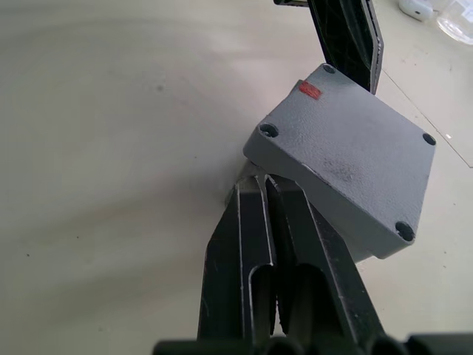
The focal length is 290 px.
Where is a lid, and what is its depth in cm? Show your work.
Position in the image: (347, 163)
Edges: (282, 101), (420, 213)
Apparent size = √((420 − 282)² + (213 − 101)²) = 178 px
Real size ≈ 6.8 cm
Distance = focal length × real size ÷ apparent size = 290 × 6.8 ÷ 178 = 11.1 cm
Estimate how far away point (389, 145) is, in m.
0.13
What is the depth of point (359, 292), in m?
0.06
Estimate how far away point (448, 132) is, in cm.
27.6
